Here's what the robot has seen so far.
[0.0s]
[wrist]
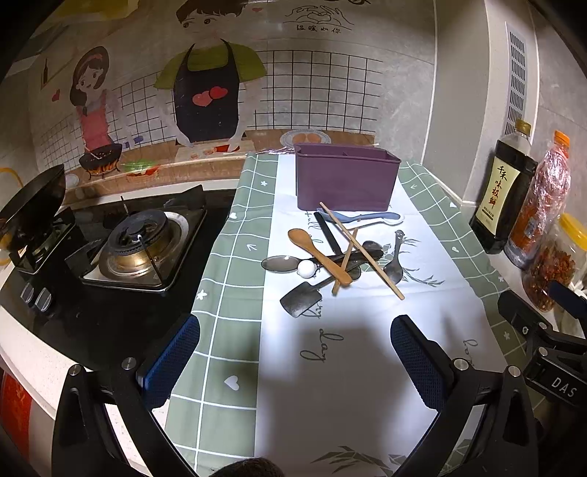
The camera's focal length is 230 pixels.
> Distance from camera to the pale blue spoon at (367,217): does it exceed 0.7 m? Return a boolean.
False
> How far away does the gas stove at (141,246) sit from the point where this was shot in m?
0.275
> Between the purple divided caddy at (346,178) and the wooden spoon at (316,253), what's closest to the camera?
wooden spoon
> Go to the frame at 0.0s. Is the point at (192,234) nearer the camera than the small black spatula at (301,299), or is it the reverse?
small black spatula at (301,299)
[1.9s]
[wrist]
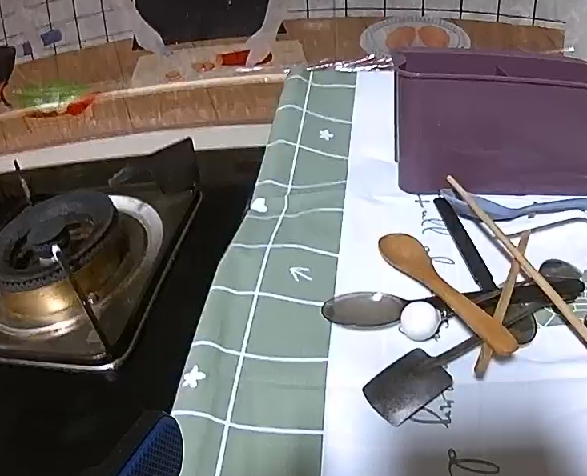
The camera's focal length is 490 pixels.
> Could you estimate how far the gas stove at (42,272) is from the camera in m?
0.313
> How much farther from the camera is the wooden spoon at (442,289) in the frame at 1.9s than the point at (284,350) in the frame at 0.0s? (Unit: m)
0.077
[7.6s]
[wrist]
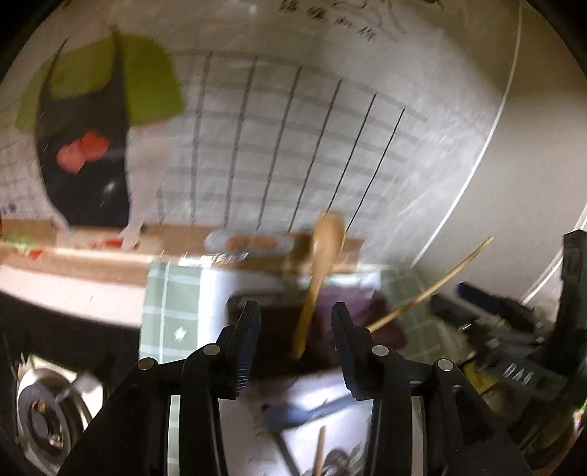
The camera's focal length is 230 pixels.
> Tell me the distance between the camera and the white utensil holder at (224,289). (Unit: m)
0.290
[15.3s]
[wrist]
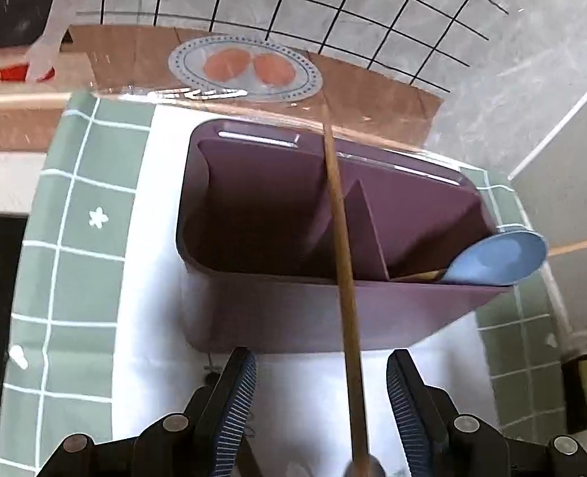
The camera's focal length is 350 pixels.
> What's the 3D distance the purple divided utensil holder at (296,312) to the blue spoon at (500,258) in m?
0.125
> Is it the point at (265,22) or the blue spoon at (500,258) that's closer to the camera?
blue spoon at (500,258)
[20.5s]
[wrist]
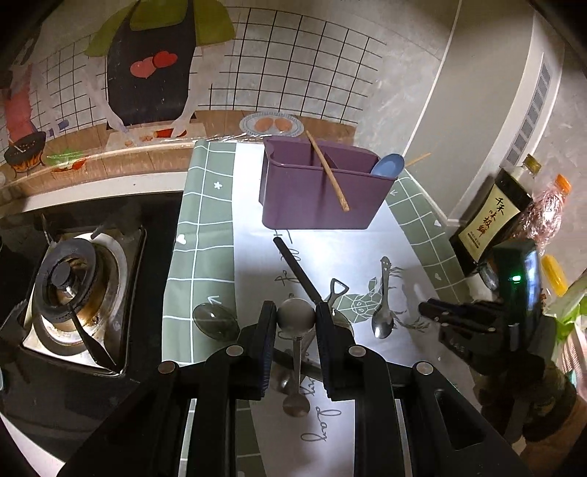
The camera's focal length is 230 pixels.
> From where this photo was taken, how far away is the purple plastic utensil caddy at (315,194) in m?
0.286
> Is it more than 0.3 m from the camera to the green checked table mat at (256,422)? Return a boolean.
False
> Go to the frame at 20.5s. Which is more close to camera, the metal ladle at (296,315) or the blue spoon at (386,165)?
metal ladle
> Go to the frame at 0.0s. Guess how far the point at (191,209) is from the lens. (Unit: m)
0.376
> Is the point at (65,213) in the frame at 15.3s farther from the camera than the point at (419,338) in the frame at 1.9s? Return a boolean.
False
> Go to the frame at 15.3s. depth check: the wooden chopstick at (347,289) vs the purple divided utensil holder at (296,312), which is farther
purple divided utensil holder
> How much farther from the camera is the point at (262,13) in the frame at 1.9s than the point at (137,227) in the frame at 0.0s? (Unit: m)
0.199
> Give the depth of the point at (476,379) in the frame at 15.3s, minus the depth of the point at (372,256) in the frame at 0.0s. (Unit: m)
-0.050
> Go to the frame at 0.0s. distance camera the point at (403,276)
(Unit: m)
0.283
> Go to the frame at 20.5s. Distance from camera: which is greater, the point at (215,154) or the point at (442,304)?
point at (215,154)
